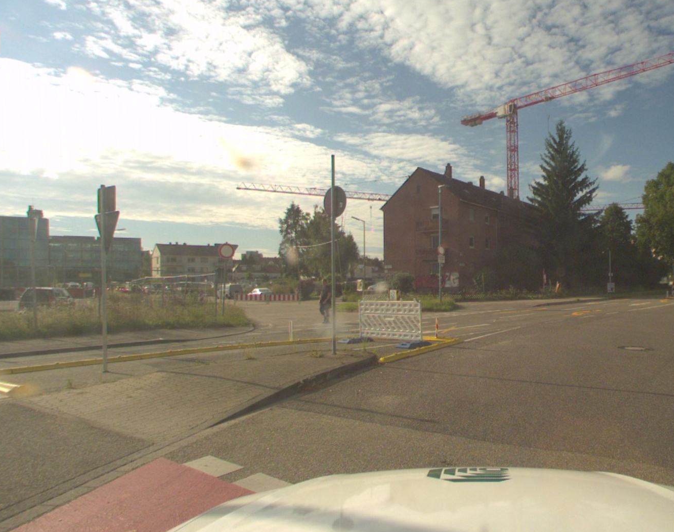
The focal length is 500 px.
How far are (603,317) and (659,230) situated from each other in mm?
41874

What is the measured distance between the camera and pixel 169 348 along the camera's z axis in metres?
13.6

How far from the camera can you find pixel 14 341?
15.5m

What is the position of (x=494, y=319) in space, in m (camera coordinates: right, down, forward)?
(6.38, 2.16, 19.18)

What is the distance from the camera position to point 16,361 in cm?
1226

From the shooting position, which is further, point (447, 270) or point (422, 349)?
point (447, 270)

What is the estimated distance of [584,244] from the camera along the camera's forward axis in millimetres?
47547

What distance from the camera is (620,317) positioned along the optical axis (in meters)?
18.2

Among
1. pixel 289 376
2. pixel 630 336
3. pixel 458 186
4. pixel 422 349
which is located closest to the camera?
pixel 289 376

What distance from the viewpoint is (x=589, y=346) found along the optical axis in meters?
10.4

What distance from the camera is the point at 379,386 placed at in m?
7.19

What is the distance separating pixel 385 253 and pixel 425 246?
524cm

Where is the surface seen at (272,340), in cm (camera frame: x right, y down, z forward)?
(-159, 204, 1444)

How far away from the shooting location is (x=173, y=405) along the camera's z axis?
21.5 ft

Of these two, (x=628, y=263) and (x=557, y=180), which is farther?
(x=628, y=263)

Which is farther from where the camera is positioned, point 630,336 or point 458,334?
point 458,334

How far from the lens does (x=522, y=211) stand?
61364 mm

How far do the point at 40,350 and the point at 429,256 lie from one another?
1496 inches

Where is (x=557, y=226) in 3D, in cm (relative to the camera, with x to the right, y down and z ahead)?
(2388, -435, 5000)

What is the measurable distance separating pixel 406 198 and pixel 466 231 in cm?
752

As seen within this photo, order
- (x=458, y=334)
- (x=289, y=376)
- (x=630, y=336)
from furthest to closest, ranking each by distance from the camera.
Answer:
(x=458, y=334) > (x=630, y=336) > (x=289, y=376)

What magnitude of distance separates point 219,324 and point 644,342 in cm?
1414

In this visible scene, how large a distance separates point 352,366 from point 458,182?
1963 inches
